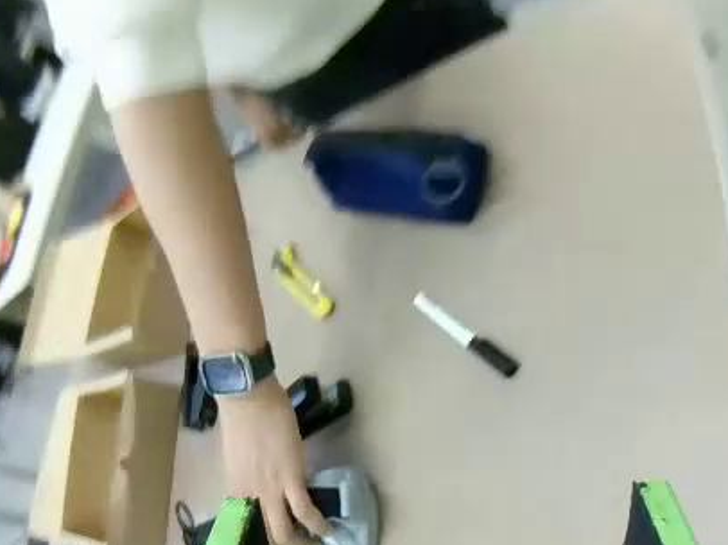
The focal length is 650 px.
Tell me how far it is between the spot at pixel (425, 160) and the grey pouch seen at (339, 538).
0.337 m
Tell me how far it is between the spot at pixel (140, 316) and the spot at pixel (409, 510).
0.505 m
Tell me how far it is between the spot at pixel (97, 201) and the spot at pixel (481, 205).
3.563 m
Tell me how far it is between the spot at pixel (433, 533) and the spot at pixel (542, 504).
0.106 m
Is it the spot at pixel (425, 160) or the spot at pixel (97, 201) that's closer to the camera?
the spot at pixel (425, 160)
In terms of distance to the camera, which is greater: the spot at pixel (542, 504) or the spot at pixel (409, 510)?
the spot at pixel (409, 510)
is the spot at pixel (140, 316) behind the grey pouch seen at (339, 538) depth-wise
yes
